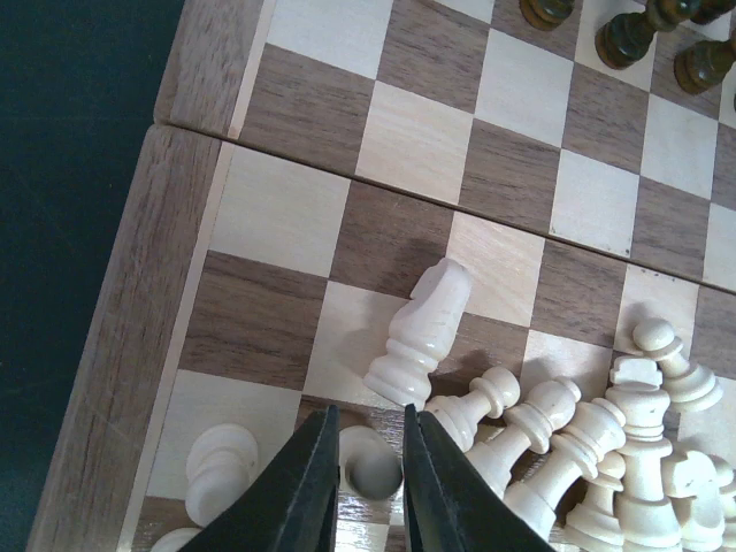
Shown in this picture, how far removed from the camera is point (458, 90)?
0.429ft

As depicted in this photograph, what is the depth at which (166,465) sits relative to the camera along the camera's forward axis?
106 millimetres

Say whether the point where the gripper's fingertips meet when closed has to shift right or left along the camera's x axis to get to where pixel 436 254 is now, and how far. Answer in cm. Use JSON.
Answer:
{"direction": "right", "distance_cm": 1.8}

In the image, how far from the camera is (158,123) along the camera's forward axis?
110 millimetres

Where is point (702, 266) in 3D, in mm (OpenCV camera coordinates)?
(112, -4, 150)

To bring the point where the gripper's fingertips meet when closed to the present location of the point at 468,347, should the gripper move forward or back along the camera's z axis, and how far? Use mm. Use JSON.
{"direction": "forward", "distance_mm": 31}

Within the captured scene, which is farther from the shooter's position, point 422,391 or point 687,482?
point 687,482

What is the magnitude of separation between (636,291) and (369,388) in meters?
0.094

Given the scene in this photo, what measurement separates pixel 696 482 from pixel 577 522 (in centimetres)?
3.8

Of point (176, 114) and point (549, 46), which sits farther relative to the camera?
point (549, 46)

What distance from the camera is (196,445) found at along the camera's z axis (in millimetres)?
106

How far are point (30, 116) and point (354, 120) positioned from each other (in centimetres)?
9.0

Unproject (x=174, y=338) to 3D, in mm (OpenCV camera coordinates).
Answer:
(-47, 14, 107)

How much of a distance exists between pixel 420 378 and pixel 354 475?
3.0 centimetres

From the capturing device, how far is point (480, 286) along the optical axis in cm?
12.9

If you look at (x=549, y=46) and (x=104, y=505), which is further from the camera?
(x=549, y=46)

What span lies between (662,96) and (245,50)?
5.36 inches

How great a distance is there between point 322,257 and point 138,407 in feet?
0.186

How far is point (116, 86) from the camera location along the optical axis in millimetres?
130

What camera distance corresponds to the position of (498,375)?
119 mm

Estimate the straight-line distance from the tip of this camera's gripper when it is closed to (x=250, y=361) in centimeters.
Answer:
3.6

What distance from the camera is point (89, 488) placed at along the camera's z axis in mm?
101

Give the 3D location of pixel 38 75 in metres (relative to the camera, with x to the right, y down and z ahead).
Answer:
(-0.093, -0.057, 0.125)

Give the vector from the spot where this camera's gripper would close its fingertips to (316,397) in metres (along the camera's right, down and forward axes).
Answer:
(-0.014, -0.003, 0.020)

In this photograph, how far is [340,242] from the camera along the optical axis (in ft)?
0.390
